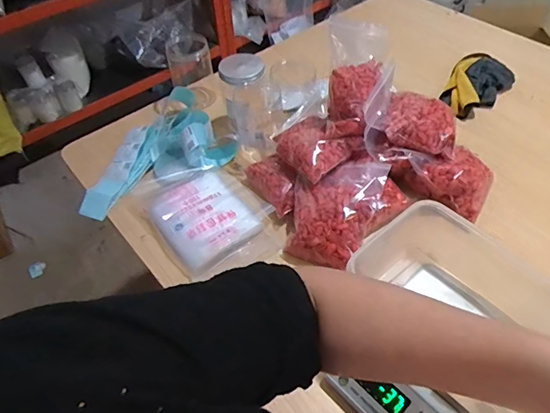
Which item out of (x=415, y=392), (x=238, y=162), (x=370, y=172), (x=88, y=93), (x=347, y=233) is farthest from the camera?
(x=88, y=93)

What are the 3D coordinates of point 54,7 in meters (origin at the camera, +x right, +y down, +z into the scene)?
(-1.204, -1.085, 2.326)

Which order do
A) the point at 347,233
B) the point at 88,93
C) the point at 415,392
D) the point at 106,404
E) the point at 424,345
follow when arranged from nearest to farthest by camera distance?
the point at 106,404, the point at 424,345, the point at 415,392, the point at 347,233, the point at 88,93

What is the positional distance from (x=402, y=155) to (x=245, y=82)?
0.353m

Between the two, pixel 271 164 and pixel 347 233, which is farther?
pixel 271 164

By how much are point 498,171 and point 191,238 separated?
648 millimetres

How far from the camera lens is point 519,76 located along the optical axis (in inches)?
41.97

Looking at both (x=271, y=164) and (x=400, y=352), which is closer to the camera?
(x=400, y=352)

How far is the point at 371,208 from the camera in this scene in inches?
28.76

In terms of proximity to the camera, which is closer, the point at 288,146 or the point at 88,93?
the point at 288,146

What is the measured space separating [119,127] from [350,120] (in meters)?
0.657

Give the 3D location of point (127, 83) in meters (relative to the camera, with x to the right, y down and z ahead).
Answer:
(-0.817, -0.679, 2.356)

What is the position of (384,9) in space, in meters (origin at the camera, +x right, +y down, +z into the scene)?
(0.334, -0.600, 1.298)

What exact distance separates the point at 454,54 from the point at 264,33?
1.374m

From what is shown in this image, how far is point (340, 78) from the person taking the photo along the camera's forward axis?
75.1cm

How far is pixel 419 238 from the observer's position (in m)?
0.794

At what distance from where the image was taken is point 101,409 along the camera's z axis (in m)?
0.183

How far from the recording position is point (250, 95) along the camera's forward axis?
89.4 centimetres

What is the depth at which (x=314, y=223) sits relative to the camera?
73.4 centimetres

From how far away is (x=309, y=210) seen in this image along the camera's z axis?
747 mm

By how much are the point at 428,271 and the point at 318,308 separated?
400 mm

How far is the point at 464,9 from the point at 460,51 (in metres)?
1.372

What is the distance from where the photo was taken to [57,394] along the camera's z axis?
0.589 ft
